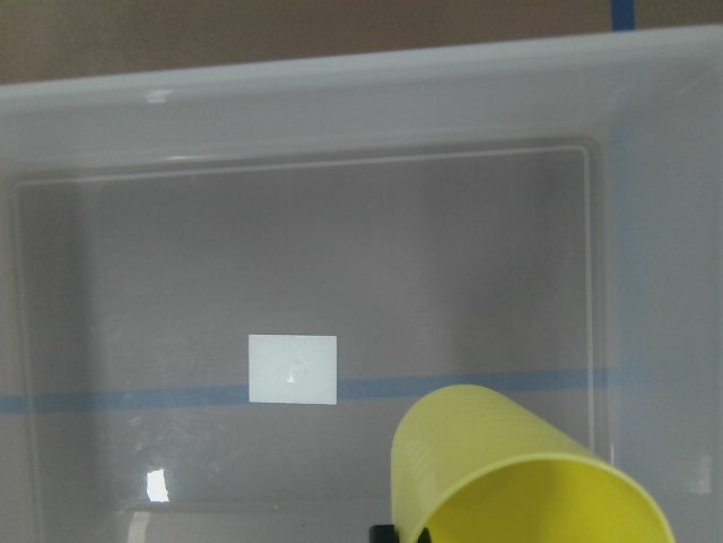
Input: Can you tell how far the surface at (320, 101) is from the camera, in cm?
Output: Measured from the camera, the surface at (320, 101) is 18.3 cm away.
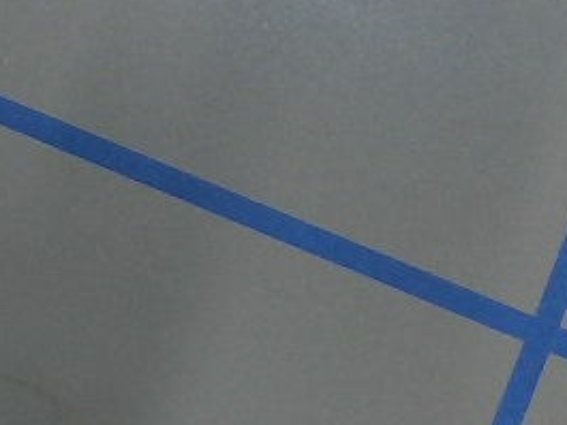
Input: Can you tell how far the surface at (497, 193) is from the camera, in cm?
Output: Measured from the camera, the surface at (497, 193) is 38.0 cm away.
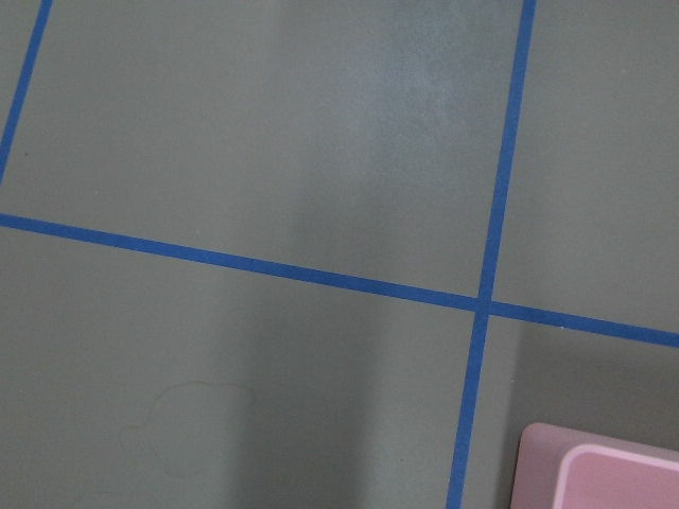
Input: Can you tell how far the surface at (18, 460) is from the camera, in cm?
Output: Measured from the camera, the surface at (18, 460) is 36.8 cm away.
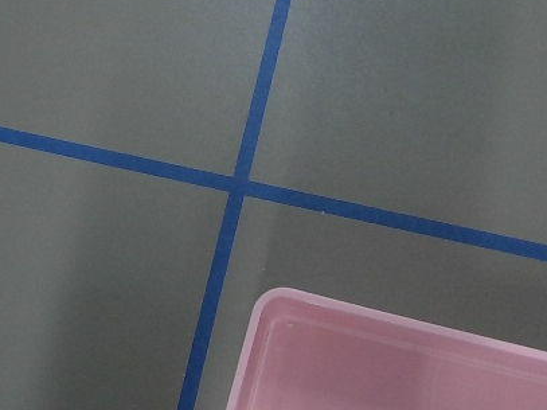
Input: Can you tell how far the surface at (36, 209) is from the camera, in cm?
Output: Measured from the camera, the surface at (36, 209) is 39.8 cm away.
